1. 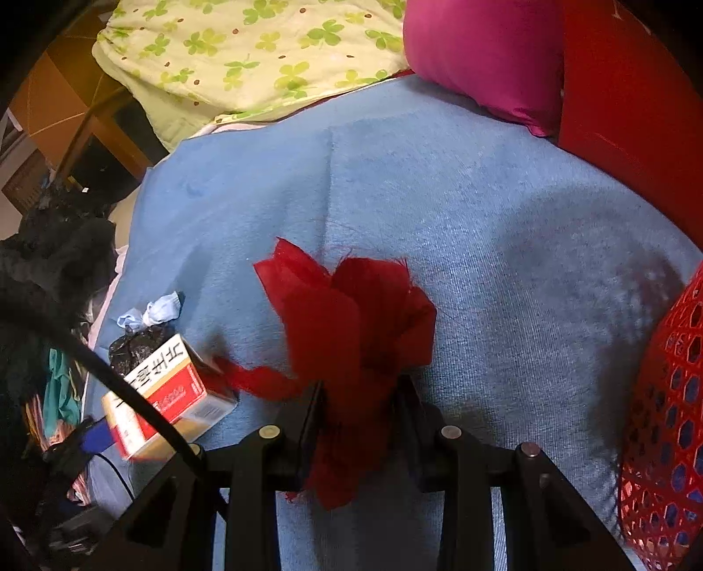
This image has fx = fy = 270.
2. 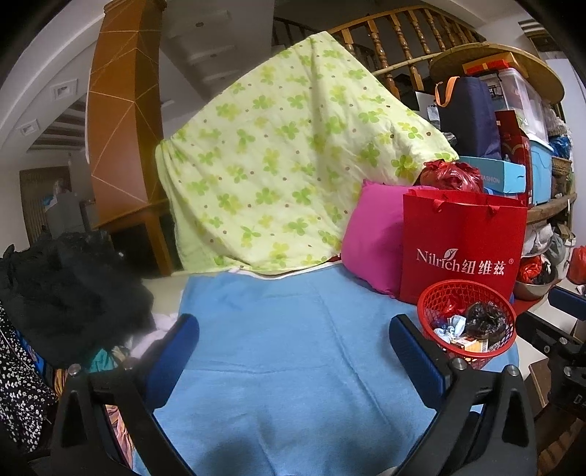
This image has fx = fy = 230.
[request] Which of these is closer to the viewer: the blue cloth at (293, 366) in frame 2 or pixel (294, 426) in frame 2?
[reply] pixel (294, 426) in frame 2
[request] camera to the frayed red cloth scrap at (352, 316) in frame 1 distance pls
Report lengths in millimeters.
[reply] 96
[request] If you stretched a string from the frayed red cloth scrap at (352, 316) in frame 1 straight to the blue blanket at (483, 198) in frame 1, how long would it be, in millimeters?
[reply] 137
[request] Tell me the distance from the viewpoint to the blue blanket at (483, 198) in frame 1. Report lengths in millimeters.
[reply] 161
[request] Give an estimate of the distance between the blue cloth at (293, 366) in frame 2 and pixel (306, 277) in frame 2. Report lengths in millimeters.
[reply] 463
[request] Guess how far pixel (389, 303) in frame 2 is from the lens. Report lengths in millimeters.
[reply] 625
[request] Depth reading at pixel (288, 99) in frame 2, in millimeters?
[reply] 1045
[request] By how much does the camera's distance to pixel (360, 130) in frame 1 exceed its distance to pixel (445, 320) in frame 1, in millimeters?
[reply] 138
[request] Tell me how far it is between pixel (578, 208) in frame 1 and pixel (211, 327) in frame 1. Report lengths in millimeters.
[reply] 300
